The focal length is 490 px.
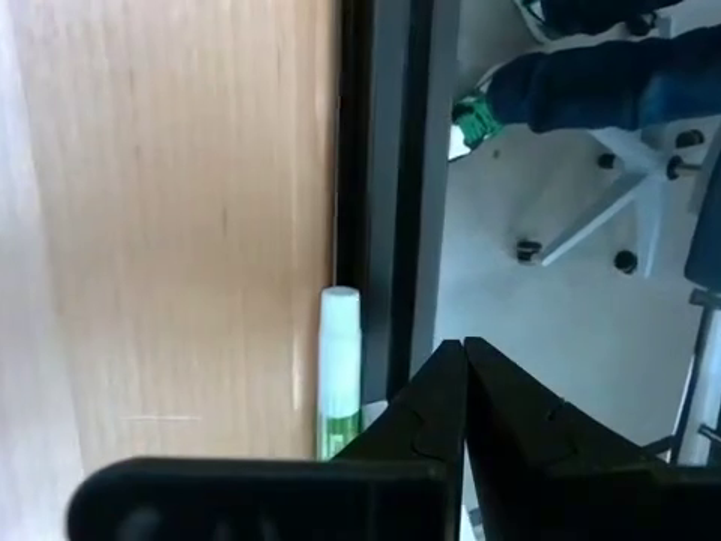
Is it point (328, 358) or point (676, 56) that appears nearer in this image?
point (328, 358)

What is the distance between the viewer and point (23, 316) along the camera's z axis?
87 millimetres

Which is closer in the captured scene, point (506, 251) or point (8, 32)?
point (8, 32)

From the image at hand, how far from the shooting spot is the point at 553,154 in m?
1.15

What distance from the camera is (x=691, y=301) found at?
61.99 inches

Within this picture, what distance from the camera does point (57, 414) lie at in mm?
93

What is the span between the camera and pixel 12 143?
80 millimetres

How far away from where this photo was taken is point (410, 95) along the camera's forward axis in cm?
10.3

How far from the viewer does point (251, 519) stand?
0.04 meters

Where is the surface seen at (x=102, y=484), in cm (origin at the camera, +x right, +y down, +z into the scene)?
(-1.9, 1.6, 3.7)

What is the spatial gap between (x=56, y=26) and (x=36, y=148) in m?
0.02

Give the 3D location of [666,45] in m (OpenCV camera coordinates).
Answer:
(0.445, -0.328, 0.670)

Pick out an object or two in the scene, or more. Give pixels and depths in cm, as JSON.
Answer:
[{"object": "green marker", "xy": [340, 368], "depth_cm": 11.3}]

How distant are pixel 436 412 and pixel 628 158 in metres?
1.23

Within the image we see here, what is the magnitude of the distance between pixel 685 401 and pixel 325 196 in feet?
6.96

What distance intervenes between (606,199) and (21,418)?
1.26m

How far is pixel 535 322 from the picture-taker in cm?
127.1

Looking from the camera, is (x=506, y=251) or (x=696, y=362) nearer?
(x=506, y=251)
